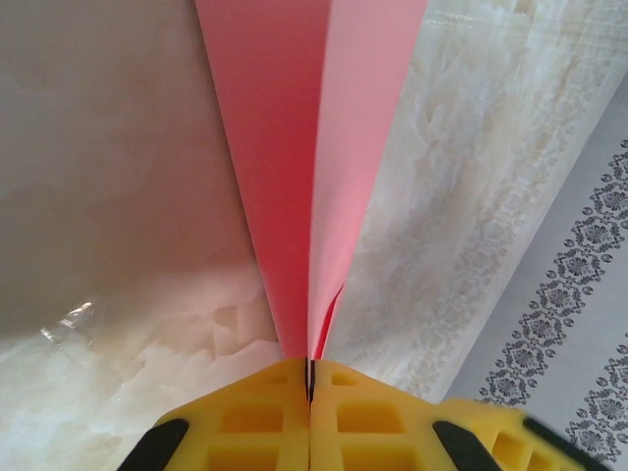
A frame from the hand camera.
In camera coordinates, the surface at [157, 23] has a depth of 2.7 in.
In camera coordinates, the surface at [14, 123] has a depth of 2.4 in.
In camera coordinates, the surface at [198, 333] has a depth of 4.5 in.
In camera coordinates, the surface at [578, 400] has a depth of 23.7 in.
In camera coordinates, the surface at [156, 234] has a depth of 3.5 in.
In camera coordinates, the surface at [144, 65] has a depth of 2.8 in.
